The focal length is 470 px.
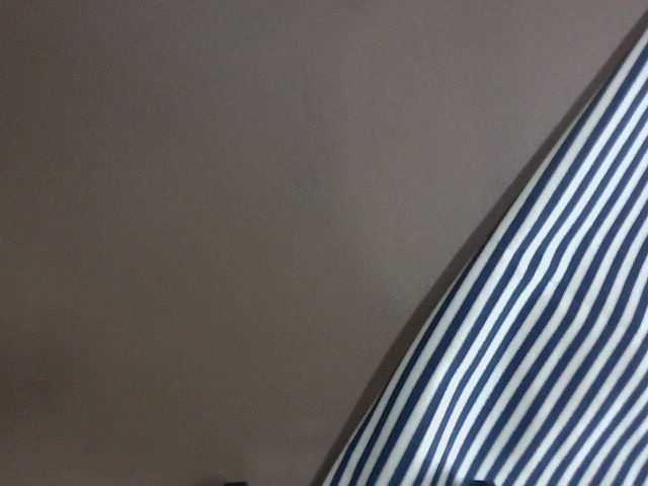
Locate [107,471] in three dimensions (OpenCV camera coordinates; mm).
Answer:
(-70, 73, 152)

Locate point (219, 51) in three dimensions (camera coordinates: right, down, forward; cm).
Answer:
(-3.7, -6.8, 16.5)

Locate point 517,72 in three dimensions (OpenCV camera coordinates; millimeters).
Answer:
(69, -62, 167)

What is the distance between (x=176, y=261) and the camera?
6.24 inches

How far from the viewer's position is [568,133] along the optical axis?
0.540 ft

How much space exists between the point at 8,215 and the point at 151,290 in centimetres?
5.5

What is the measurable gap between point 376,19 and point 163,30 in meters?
0.075

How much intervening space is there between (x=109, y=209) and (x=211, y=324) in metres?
0.052

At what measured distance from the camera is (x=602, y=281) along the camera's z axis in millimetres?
160

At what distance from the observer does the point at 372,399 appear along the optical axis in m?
0.157

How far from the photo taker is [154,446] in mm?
153

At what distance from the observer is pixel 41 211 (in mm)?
159

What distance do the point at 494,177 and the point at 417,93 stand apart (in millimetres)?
40

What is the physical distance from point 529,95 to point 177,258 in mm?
135

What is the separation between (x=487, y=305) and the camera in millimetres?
157

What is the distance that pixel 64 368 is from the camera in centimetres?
15.4

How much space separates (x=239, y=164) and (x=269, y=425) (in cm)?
8.8

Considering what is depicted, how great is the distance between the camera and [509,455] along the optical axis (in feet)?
0.511
